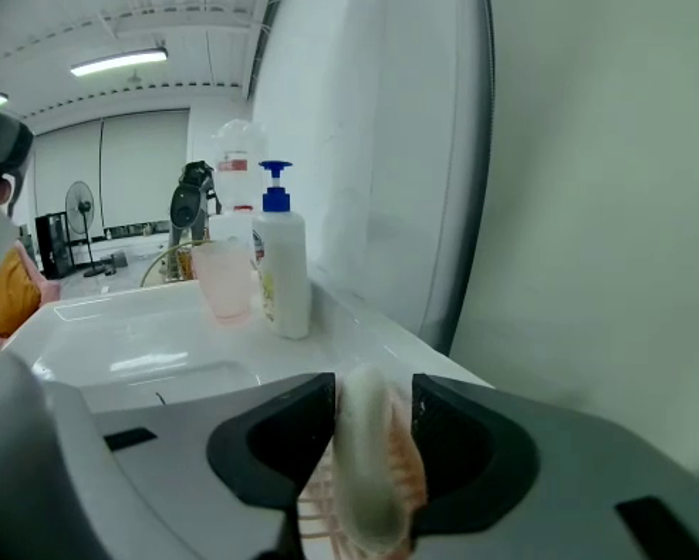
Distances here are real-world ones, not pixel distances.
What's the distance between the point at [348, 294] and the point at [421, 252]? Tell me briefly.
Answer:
Close to 10.8cm.
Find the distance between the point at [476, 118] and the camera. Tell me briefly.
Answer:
Estimated at 21.5cm.
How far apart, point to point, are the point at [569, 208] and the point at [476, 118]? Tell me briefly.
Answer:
17.4cm
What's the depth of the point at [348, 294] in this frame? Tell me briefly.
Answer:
Estimated at 26.4cm.
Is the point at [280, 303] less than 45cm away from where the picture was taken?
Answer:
Yep.
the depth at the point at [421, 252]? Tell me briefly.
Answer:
Roughly 26.3cm.
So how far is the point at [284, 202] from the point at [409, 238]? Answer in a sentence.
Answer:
They're about 15.2cm apart.
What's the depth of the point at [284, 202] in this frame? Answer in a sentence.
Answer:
The depth is 23.3cm.
